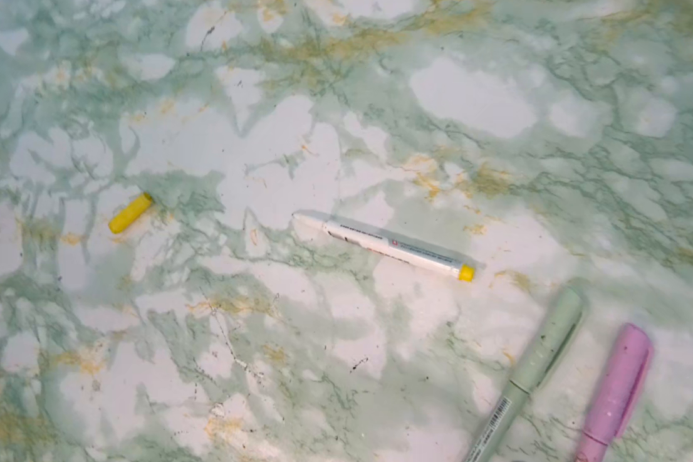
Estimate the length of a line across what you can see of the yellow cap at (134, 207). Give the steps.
Real span ~ 4.2 cm
Opposite edges: (111, 231), (148, 195)
Apparent span = sqrt((148 - 111)**2 + (231 - 195)**2) = 52 px
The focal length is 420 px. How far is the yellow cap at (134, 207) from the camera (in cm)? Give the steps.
Distance = focal length * real span / apparent span = 420 * 4.2 / 52 = 33.9 cm
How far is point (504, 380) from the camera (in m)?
0.240
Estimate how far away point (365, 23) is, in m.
0.305
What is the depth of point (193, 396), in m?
0.307
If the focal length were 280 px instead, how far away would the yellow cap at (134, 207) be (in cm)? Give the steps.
Distance = focal length * real span / apparent span = 280 * 4.2 / 52 = 22.6 cm
